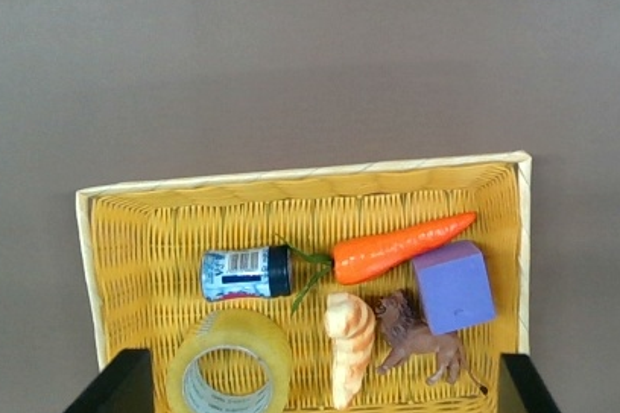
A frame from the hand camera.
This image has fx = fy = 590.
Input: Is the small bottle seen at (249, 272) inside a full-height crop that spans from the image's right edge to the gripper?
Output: no
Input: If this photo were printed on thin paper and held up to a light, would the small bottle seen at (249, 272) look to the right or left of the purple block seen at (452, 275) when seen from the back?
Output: right
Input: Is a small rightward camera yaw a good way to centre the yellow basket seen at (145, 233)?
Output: no
